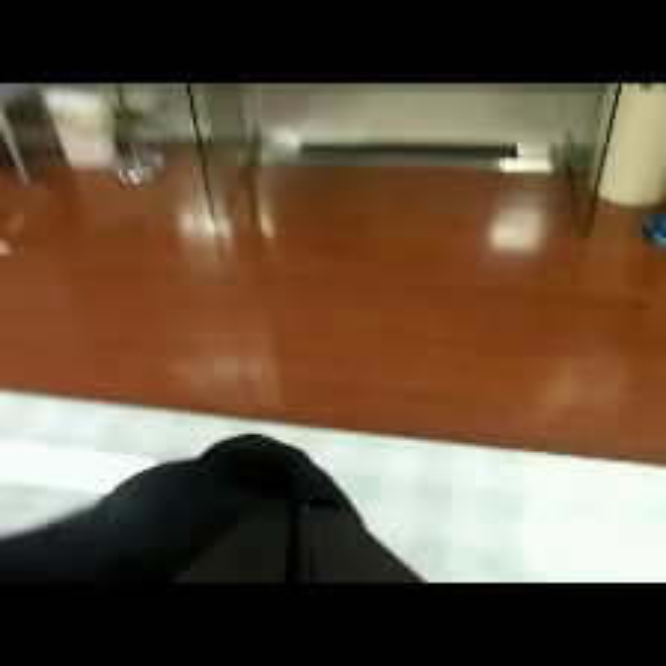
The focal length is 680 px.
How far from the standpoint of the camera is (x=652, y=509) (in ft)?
2.216

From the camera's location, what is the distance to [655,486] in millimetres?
693

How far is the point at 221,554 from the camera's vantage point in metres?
0.142

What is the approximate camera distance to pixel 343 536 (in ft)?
0.500
